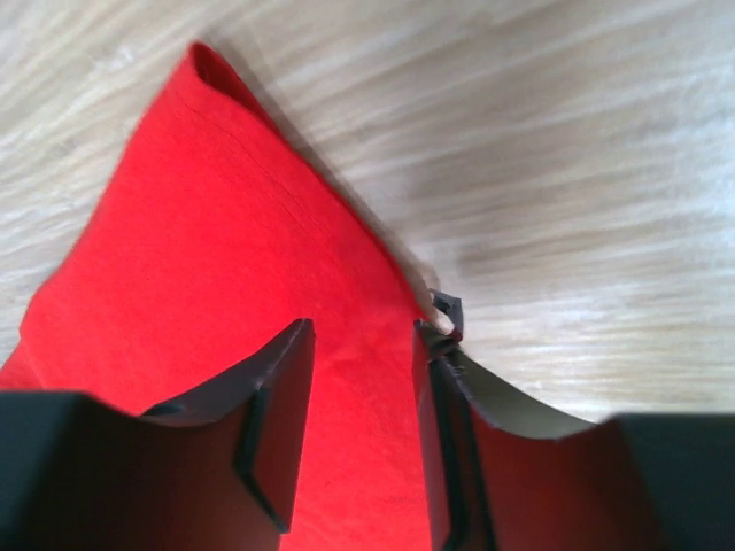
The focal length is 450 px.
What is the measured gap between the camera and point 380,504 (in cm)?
25.8

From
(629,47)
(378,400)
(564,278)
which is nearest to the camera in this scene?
(629,47)

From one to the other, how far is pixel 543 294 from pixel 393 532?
19.5 centimetres

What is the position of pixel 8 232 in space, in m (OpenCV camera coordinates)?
(-0.221, -0.026, 0.273)

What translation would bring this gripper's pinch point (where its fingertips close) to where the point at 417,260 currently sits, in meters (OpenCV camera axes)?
(0.020, -0.023, 0.012)

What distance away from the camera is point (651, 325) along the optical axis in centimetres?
13.9

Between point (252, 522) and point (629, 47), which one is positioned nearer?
point (252, 522)

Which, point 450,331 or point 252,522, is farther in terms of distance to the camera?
point 450,331

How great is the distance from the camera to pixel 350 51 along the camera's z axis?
13.3 centimetres

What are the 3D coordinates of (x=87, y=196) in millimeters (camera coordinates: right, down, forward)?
(-140, -39, 222)

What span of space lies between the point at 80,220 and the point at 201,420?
0.220 m

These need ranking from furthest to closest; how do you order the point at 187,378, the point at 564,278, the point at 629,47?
the point at 187,378, the point at 564,278, the point at 629,47

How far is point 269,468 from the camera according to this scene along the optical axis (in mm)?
87

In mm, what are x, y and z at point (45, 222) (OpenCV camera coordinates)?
(-182, -30, 250)

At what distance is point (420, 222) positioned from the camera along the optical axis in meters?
0.153

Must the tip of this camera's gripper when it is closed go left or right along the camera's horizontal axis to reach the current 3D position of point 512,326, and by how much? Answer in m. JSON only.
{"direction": "right", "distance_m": 0.054}

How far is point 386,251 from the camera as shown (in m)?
0.165

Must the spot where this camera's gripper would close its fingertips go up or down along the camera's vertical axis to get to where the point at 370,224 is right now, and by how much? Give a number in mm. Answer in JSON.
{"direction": "up", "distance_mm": 36}

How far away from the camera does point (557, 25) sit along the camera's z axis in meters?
0.109

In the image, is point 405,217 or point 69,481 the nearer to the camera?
point 69,481

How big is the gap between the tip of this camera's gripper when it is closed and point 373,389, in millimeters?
67

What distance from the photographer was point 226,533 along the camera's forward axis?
0.071m

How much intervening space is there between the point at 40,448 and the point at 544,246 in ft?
0.443

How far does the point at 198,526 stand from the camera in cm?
6.1

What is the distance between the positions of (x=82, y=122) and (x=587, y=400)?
237mm

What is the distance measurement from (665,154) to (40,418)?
0.136m

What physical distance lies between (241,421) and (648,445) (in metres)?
0.055
